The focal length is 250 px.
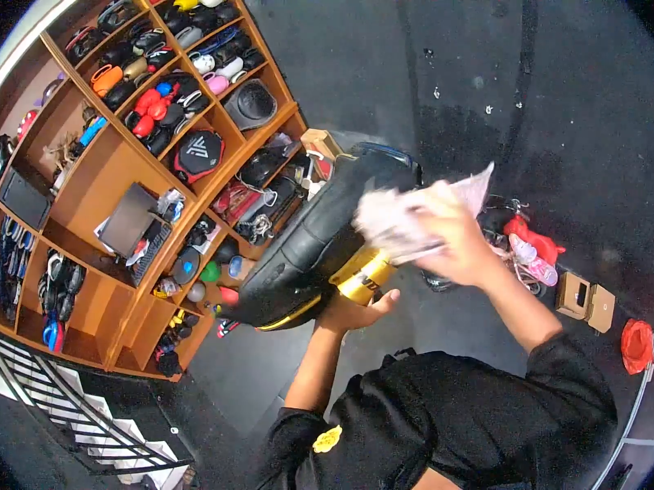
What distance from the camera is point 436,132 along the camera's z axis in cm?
110.6

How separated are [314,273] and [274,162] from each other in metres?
1.778

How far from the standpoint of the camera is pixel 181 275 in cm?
164.7

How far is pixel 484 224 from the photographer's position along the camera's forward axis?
4.343ft

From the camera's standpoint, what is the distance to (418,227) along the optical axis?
0.251 m

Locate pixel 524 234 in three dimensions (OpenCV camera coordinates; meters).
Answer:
(1.190, -0.077, 1.178)

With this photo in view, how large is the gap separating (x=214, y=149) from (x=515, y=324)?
66.53 inches

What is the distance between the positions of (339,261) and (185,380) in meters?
2.109

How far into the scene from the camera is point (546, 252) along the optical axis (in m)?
1.100

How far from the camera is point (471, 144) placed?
39.99 inches

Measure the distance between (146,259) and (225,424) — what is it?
150.7 cm

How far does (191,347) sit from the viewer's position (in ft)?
5.714

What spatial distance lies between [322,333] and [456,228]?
0.260 meters

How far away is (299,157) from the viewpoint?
2.006m

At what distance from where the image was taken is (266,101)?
1.514m

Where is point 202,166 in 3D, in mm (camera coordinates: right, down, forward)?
(-789, -498, 1401)

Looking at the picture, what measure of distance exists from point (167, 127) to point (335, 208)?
1294 millimetres

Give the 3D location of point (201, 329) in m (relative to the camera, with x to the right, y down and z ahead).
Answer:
(-1.030, 0.683, 1.798)
